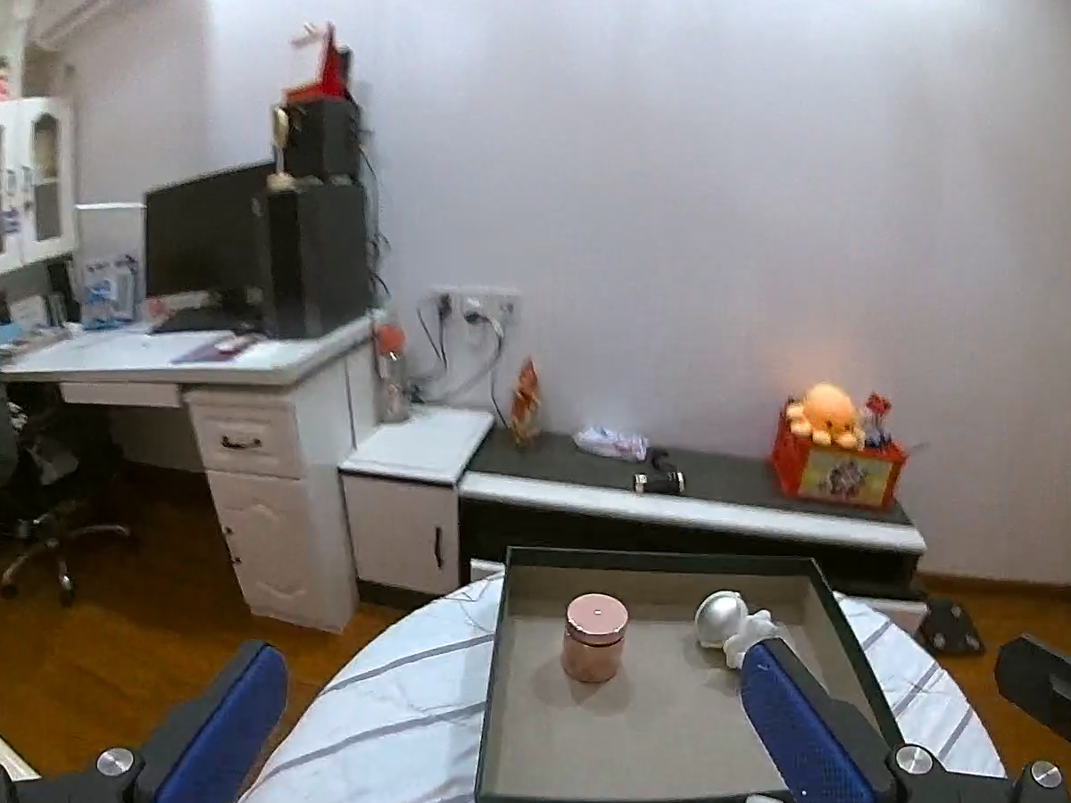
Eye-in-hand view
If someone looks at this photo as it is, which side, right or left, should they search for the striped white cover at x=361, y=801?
Left.

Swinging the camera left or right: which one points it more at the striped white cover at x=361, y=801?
Left.

